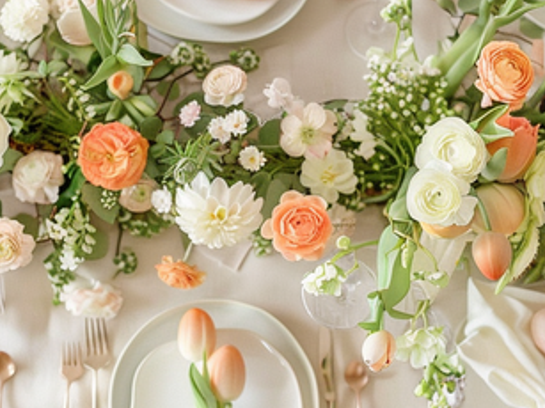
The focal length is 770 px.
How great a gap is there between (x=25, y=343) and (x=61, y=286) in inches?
5.1

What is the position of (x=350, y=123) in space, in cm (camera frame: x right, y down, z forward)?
(13, -14, 133)

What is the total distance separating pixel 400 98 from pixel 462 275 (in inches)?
14.7

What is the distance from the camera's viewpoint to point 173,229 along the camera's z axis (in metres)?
1.43

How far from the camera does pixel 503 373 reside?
54.4 inches

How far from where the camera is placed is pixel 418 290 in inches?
48.8

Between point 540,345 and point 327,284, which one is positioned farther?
point 540,345

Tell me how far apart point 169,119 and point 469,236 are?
0.57 m

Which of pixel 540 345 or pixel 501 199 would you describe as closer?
pixel 501 199

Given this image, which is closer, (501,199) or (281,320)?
(501,199)

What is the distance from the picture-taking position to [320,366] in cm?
143

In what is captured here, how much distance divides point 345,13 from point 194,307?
638 millimetres

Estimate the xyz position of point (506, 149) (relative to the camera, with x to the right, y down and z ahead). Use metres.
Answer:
(0.32, -0.07, 1.08)

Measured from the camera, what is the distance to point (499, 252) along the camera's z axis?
3.83 feet

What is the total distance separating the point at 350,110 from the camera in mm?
1407

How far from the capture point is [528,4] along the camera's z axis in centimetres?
117

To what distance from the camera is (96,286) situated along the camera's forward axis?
1358 mm

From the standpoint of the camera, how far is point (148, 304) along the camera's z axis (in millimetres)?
1426

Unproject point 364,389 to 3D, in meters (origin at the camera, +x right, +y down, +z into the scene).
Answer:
(0.17, 0.34, 1.44)

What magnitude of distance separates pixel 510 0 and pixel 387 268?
0.44 meters

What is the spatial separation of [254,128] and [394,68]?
26 cm
